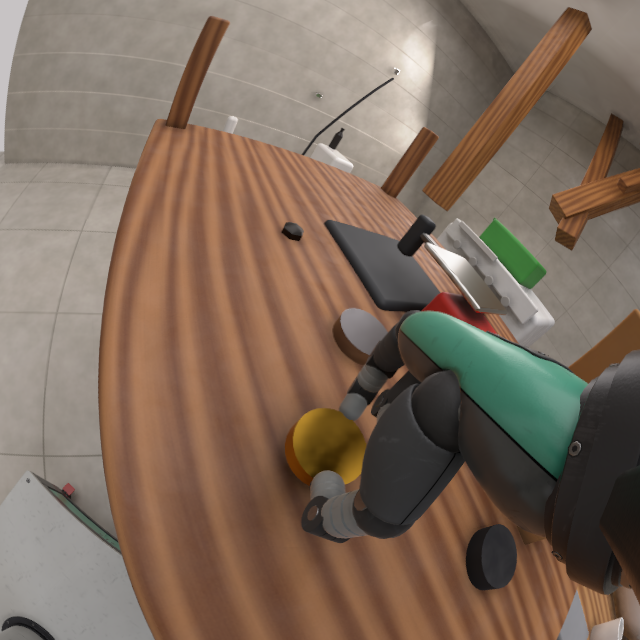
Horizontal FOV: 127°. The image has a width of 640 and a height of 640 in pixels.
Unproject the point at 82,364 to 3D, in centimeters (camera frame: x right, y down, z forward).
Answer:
(-89.0, 16.7, 82.1)

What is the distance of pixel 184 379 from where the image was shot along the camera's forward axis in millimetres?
203

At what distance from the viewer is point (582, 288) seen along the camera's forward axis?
185.7 centimetres

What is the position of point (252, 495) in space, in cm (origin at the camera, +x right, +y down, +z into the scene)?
(-4.6, 12.1, 17.0)

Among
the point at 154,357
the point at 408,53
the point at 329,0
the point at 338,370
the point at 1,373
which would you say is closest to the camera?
the point at 154,357

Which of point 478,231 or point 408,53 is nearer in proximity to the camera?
point 408,53

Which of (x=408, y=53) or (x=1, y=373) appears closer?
(x=1, y=373)

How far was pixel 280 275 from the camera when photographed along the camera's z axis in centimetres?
34.7

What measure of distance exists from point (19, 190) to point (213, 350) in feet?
7.428

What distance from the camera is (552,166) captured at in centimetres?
195.3

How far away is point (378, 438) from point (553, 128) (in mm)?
3600

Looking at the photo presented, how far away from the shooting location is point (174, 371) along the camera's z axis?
0.203 m

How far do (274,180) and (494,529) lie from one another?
678mm

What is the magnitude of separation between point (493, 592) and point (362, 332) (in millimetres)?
345

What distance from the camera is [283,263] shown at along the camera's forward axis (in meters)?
0.367

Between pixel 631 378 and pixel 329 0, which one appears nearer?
pixel 631 378

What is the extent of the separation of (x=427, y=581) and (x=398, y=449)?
209mm

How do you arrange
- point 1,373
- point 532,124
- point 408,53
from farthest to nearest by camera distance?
point 532,124
point 408,53
point 1,373

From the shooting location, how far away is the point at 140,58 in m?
1.122

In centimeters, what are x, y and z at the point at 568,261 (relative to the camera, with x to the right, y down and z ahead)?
(231.3, -54.4, 196.0)

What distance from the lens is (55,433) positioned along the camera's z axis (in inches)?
24.42

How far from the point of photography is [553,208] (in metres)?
1.330

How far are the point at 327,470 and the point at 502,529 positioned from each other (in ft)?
0.766
